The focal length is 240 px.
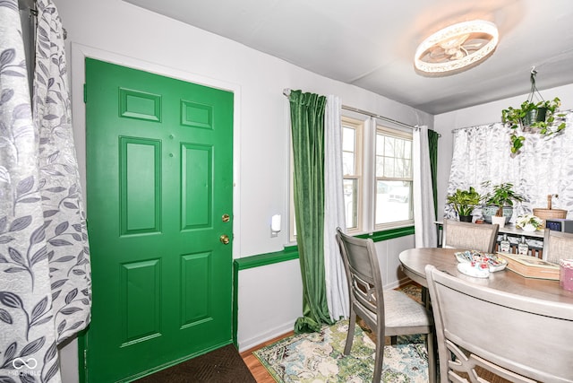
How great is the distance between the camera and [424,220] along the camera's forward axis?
11.0ft

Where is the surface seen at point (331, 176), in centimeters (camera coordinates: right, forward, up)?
(46, 244, 15)

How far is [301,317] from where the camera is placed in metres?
2.24

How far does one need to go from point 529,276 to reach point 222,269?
2013 mm

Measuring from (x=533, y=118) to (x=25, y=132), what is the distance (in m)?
3.85

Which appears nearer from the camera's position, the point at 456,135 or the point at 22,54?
the point at 22,54

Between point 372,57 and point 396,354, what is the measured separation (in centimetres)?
251

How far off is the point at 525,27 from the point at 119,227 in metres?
3.11

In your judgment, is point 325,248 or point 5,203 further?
point 325,248

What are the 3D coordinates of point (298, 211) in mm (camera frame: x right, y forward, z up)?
(111, 2211, -181)

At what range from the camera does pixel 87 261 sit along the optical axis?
4.31 feet

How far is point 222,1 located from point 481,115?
363 centimetres

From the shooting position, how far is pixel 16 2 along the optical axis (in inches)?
29.6

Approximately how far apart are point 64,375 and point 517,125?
4676 millimetres

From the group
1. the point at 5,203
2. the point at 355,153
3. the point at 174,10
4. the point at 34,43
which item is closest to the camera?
the point at 5,203

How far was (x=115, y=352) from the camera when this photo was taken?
5.13 ft

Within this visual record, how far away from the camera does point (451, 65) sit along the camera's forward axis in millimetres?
1764

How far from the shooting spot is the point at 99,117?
1476mm

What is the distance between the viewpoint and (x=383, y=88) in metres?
2.85

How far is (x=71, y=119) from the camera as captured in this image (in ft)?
4.21

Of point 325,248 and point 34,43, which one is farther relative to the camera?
point 325,248

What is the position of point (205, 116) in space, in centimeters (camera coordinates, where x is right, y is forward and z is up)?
(-62, 184, 57)

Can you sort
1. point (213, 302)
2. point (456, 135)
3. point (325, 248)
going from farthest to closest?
point (456, 135) → point (325, 248) → point (213, 302)
